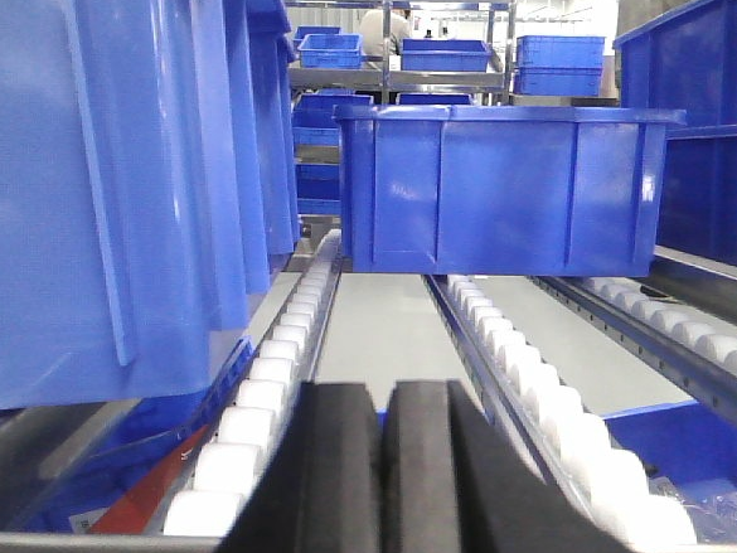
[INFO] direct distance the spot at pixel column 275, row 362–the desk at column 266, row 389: 50 millimeters
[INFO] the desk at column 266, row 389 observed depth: 332 millimeters
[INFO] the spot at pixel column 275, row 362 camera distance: 381 millimeters
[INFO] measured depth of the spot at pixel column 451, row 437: 92 millimeters
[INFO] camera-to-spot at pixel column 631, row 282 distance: 635 millimeters
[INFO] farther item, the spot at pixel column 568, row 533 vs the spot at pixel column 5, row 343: The spot at pixel column 5, row 343
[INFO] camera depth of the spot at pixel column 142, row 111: 226 millimeters
